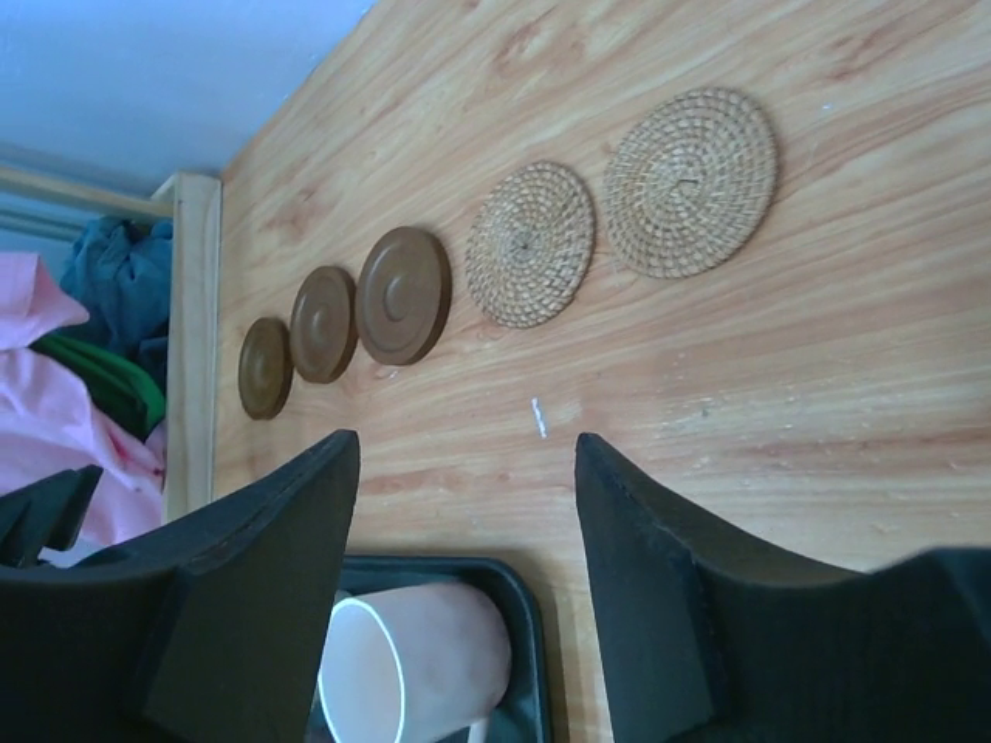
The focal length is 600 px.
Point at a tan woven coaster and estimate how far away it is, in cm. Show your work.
Pixel: (692, 174)
Endpoints: (691, 92), (691, 274)
Apparent size = 274 - 92 = 182 px
Actual size ≈ 9.8 cm
Depth = focal length * actual size / apparent size = 600 * 9.8 / 182 = 32.3 cm
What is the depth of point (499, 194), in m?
0.410
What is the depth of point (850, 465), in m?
0.251
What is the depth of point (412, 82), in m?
0.499
